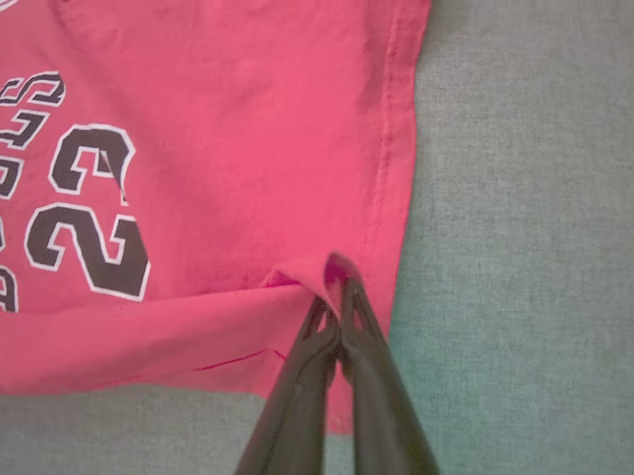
From the camera's viewpoint, the farther of the surface at (x=493, y=315) and the surface at (x=70, y=35) is the surface at (x=70, y=35).
The garment near (x=230, y=165) has a depth from the camera of 175 millimetres.
Between the surface at (x=417, y=240) and the surface at (x=132, y=152), the nearer to the camera turns out to be the surface at (x=417, y=240).
The surface at (x=0, y=204) lies at roughly 197 millimetres from the camera.
The camera sees the surface at (x=57, y=143) at a depth of 203 millimetres.
The surface at (x=196, y=203) sits 174 millimetres from the camera.
